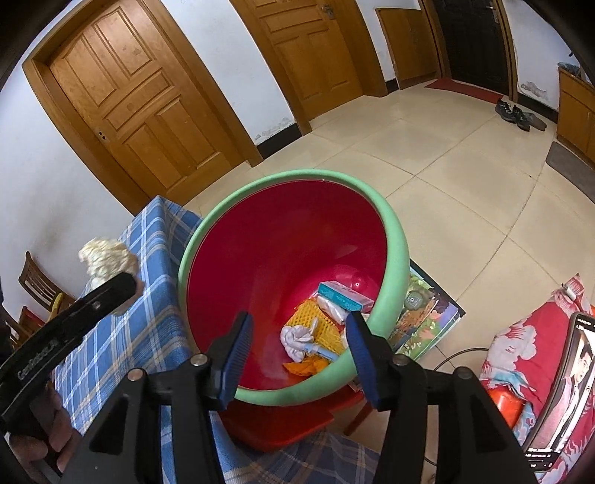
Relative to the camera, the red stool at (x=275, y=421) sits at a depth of 8in.
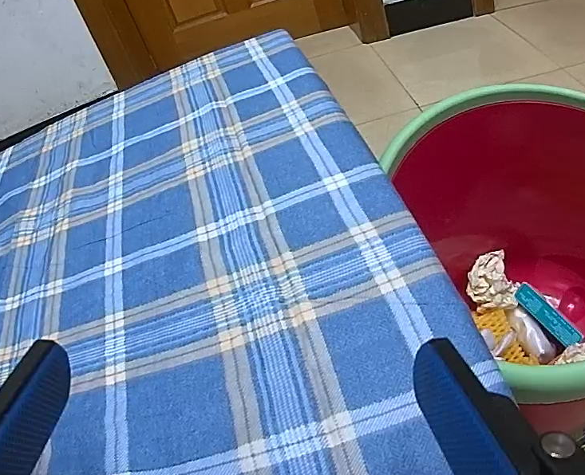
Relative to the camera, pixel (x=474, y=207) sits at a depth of 17in.
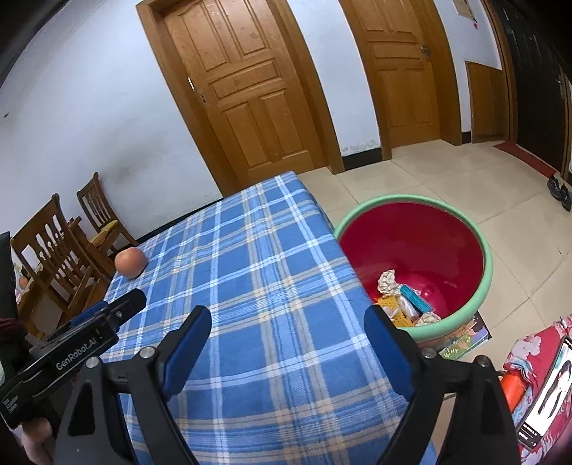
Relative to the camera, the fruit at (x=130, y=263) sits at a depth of 15in.
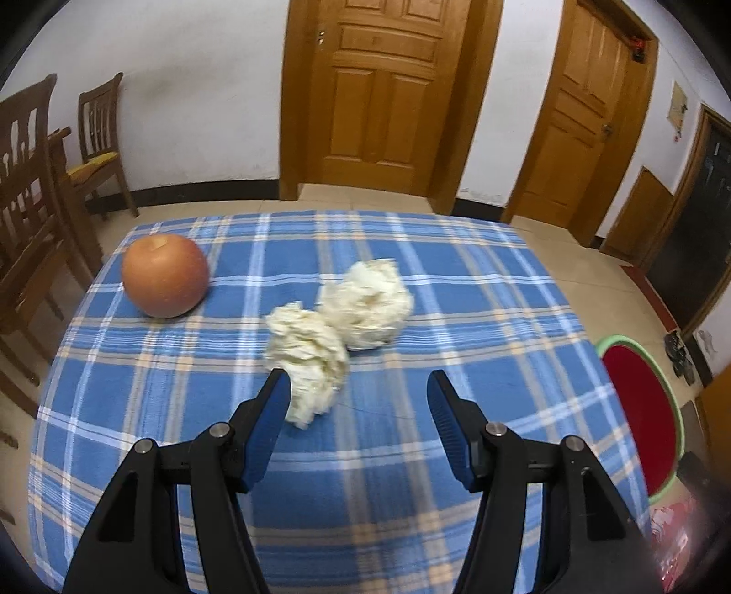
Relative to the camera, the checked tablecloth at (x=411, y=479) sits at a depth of 6in.
